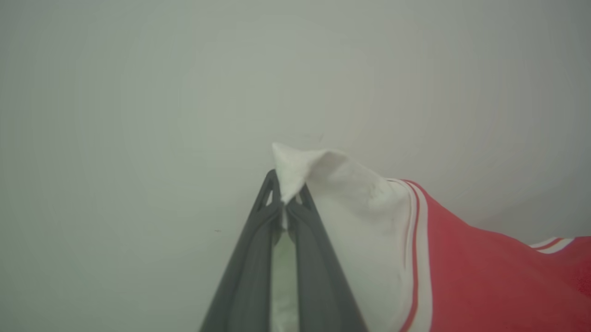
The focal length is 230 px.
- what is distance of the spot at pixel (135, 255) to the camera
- The spot at pixel (135, 255) lies at roughly 30.3 cm from the camera.
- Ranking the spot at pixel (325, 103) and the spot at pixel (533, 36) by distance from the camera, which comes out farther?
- Looking at the spot at pixel (325, 103) and the spot at pixel (533, 36), the one further back is the spot at pixel (533, 36).
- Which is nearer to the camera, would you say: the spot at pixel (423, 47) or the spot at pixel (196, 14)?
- In the depth comparison of the spot at pixel (423, 47) and the spot at pixel (196, 14), the closer one is the spot at pixel (196, 14).
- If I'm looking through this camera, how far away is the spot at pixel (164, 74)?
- The spot at pixel (164, 74) has a depth from the camera of 23.4 cm.
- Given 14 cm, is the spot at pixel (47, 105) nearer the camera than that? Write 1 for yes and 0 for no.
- 0
